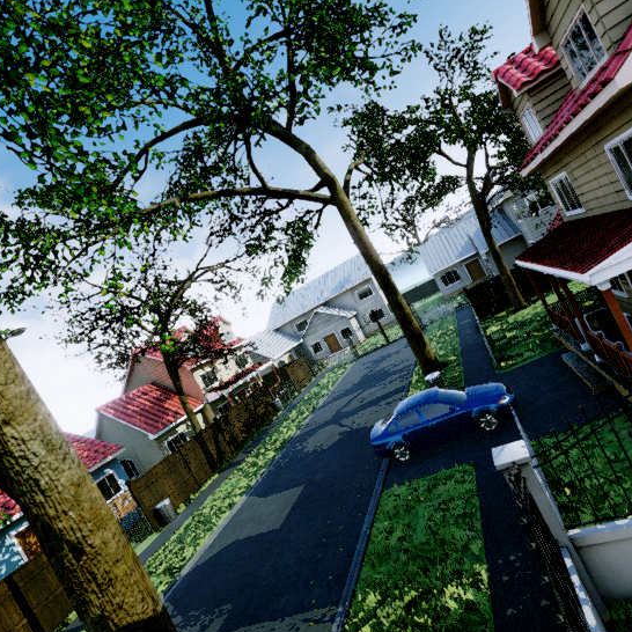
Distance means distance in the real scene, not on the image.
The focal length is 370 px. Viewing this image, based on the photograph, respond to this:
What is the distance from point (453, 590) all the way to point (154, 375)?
28.3m

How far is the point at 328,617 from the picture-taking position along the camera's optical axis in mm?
7117

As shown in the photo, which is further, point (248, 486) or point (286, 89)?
point (248, 486)

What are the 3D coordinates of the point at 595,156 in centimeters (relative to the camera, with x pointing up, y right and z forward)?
(390, 691, 928)

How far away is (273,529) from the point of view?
11.5m

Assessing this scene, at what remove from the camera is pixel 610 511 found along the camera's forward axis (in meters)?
6.06

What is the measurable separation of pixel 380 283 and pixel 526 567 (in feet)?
43.8

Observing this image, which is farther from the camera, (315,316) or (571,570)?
(315,316)

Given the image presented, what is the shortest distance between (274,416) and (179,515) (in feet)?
37.6

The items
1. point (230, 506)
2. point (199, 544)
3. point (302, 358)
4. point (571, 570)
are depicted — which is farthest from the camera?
point (302, 358)

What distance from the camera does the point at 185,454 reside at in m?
19.7

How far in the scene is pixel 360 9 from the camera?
54.7 feet

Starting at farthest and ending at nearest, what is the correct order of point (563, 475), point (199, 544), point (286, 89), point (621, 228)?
point (199, 544) > point (286, 89) > point (621, 228) > point (563, 475)

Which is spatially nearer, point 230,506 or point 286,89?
point 286,89

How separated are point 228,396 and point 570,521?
27347 mm

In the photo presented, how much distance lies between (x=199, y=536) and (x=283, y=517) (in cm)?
419

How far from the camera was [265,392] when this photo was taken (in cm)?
2857

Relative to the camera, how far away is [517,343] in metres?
16.1

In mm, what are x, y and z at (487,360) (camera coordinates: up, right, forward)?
(-1998, 7526, 16104)

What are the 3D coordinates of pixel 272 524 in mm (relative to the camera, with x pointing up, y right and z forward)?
(-6879, -1424, 11881)

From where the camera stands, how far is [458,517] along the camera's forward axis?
7.78m

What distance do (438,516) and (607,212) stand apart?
913cm

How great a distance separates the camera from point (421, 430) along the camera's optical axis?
434 inches
